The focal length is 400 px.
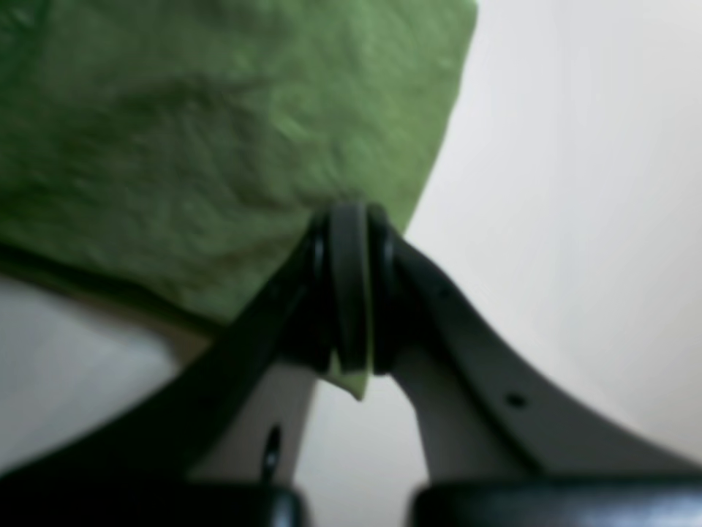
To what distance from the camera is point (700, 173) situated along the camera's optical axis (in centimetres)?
30.8

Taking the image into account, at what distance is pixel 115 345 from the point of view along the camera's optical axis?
0.540ft

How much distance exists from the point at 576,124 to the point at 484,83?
3.04 inches

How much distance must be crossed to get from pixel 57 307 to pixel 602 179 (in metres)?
0.32

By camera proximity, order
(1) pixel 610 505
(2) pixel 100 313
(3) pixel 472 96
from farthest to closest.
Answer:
(3) pixel 472 96 → (2) pixel 100 313 → (1) pixel 610 505

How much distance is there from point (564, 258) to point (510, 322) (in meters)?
0.06

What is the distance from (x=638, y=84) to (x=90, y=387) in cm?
38.2

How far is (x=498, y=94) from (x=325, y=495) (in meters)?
0.24

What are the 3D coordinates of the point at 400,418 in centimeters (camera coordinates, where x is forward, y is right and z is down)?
(21.0, 2.6, 8.1)

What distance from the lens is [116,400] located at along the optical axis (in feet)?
0.55

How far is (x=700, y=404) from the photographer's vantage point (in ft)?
0.98

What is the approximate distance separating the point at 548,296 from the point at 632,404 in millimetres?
108

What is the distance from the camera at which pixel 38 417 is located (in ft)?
0.52

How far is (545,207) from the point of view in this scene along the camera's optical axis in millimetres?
249

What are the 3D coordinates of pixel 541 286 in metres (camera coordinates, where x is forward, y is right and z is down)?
(0.247, 0.119, 0.014)

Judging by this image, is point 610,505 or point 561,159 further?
point 561,159

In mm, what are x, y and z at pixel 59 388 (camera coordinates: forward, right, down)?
(161, -115, 49)

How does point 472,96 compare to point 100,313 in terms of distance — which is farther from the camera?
point 472,96

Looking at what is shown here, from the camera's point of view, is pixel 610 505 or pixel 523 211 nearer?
pixel 610 505

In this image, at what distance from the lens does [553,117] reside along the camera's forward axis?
253 millimetres

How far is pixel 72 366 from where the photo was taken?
0.16 m

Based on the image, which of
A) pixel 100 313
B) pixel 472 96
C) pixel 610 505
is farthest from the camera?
pixel 472 96

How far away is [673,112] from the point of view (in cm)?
29.8
